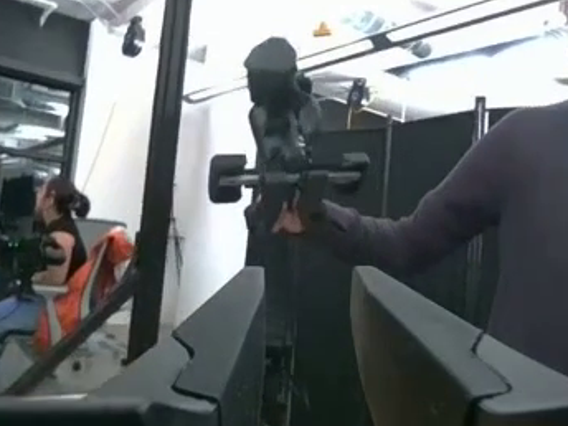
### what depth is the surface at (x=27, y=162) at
3395 mm

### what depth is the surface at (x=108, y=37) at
3660 mm

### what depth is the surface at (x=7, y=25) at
3416 mm

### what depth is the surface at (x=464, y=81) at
3519 mm

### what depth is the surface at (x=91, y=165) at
3536 mm

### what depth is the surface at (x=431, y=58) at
3551 mm

